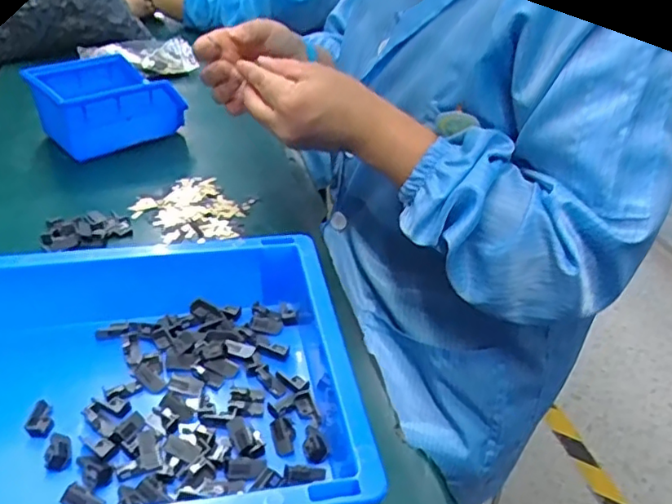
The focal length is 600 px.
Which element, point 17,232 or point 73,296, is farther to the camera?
point 17,232

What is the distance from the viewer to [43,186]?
1.941ft

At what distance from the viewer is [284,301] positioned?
0.443 meters

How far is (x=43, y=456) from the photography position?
33.6cm

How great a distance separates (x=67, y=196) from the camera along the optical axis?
57.8 cm

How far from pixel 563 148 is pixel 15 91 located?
0.681 metres

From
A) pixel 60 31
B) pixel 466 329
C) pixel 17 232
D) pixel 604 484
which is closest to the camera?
pixel 17 232

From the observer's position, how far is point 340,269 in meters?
0.665

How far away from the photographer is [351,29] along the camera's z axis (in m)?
0.652

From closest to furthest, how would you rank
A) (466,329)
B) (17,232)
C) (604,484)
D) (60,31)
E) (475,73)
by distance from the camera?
(475,73)
(17,232)
(466,329)
(60,31)
(604,484)

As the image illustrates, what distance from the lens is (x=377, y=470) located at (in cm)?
28.2

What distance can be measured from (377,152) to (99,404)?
27.3 cm

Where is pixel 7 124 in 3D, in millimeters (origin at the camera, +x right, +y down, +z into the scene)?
(-376, -146, 692)

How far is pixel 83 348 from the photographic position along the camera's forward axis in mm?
406

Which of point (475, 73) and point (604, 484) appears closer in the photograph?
point (475, 73)

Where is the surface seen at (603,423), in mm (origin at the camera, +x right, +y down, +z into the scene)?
(555, 356, 1250)

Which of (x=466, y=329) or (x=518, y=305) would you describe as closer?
(x=518, y=305)

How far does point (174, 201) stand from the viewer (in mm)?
590

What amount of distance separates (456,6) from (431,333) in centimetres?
29.8

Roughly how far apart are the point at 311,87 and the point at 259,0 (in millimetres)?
630

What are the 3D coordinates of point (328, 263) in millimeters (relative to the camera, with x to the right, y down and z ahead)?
(-7, 10, 529)

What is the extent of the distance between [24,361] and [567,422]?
1114 mm

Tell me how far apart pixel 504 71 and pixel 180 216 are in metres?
0.312
